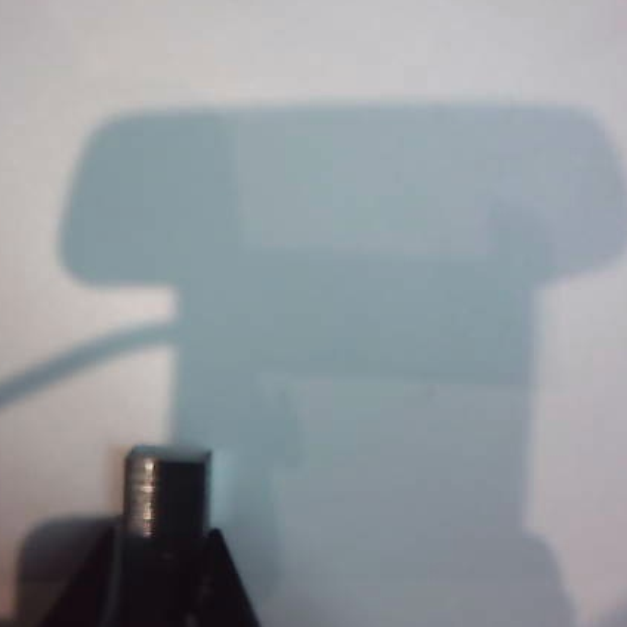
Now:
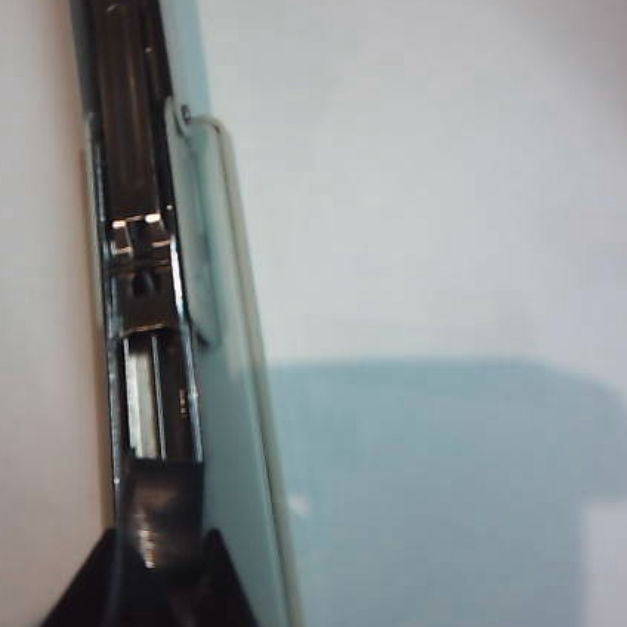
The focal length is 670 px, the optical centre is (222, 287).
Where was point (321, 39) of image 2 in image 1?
out of view
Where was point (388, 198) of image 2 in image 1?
out of view
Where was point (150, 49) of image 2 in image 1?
out of view
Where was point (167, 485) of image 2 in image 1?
moved
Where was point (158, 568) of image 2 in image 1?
moved
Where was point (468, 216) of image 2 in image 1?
out of view
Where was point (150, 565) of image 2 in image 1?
moved
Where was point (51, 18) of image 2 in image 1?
out of view
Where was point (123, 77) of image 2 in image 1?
out of view
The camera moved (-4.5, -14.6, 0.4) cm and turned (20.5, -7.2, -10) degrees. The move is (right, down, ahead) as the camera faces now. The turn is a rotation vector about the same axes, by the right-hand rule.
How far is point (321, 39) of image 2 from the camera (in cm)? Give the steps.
Match in image 1: out of view, so can't triangulate
Estimated depth ~ 17.5 cm
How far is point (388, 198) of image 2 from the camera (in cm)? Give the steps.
Match in image 1: out of view, so can't triangulate
Estimated depth ~ 15.8 cm
